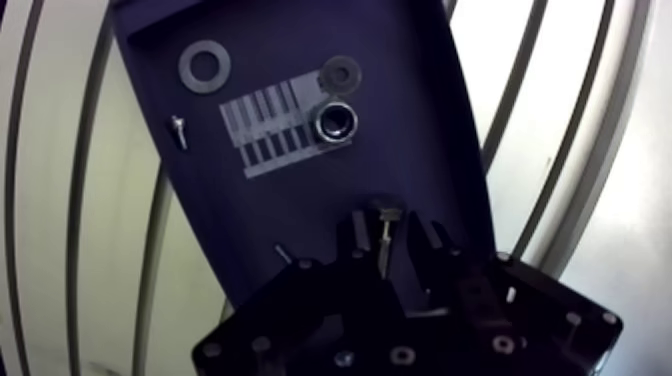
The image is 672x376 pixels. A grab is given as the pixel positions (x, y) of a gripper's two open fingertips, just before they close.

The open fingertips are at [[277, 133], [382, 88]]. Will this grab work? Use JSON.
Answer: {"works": true}

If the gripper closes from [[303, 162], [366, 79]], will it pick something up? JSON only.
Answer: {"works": true}

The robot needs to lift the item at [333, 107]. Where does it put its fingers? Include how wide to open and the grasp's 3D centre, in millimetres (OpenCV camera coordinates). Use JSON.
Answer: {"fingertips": [[294, 142], [373, 96]], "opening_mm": 40, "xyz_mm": [5, -32, 165]}

